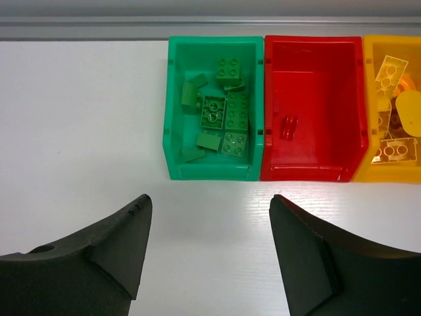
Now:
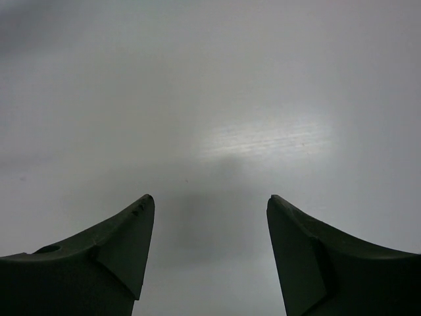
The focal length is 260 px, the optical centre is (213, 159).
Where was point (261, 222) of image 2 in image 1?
out of view
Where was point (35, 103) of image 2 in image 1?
hidden
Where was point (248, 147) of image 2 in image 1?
out of view
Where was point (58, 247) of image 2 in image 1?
on the gripper
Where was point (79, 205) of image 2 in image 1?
out of view
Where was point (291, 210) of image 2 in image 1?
on the gripper
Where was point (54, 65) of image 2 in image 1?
hidden
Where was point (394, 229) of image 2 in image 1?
out of view
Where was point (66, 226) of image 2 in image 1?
out of view
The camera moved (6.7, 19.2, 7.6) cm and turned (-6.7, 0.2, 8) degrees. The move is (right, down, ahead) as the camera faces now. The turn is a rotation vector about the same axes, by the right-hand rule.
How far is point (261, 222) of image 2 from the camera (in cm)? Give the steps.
Match in image 1: out of view, so can't triangulate
Depth by eye ≈ 29.5 cm
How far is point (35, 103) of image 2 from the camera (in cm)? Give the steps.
Match in image 1: hidden, so can't triangulate
Depth by eye ≈ 31.1 cm
